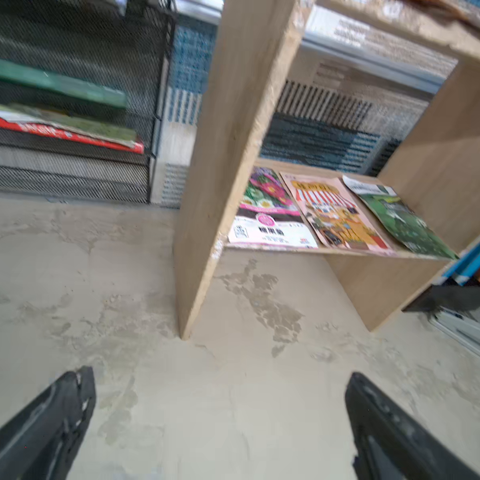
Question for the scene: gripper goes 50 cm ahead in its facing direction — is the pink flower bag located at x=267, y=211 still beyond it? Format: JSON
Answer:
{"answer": false}
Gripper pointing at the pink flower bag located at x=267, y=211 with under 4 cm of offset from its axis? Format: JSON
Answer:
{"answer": false}
